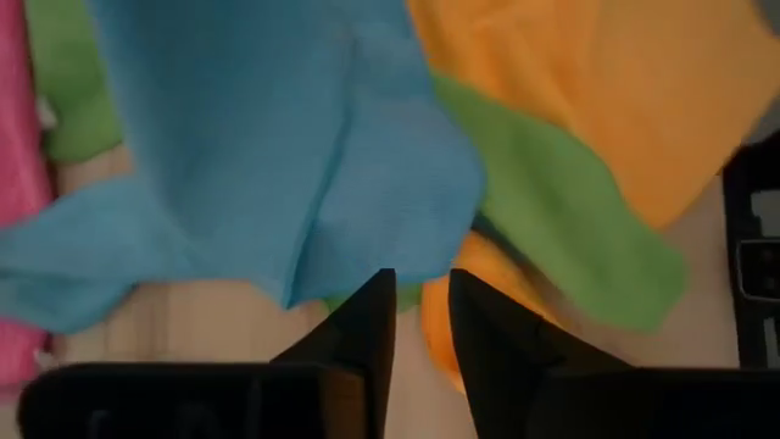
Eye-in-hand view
- Along the gripper's pointing direction, would the blue towel at <305, 183> lie beyond a 30 centimetres advance?
A: No
B: Yes
- A
- Relative to the gripper, how far over to the left or right is the blue towel at <305, 183>?
A: 6.9 centimetres left
B: 6.9 centimetres right
- A
- can u tell if the orange towel at <648, 73> is left or right of gripper
A: left
B: right
- B
- Given the wrist camera frame, should the end effector be moved up or down to point directly at the orange towel at <648, 73>?
A: down
B: up
- B
